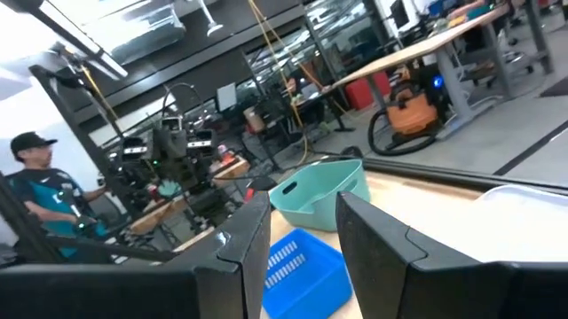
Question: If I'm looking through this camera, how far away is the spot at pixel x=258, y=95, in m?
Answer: Around 4.613 metres.

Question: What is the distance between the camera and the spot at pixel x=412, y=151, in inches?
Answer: 109.1 inches or so.

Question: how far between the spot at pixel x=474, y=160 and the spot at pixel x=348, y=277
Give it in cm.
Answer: ~217.4 centimetres

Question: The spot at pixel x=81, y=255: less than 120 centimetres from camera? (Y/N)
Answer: Y.

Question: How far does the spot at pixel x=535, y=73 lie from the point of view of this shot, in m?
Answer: I'd say 2.960 metres.

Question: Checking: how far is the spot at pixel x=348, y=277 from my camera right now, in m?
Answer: Somewhere near 0.346 metres.

